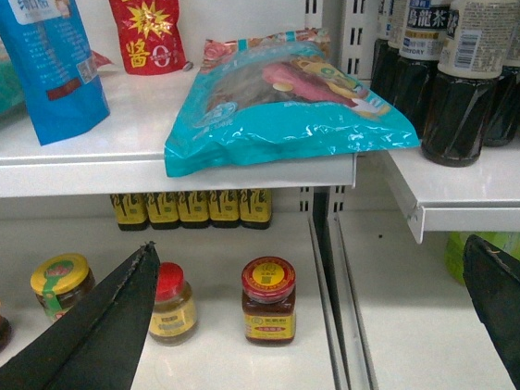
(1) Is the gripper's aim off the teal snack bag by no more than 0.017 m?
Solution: no
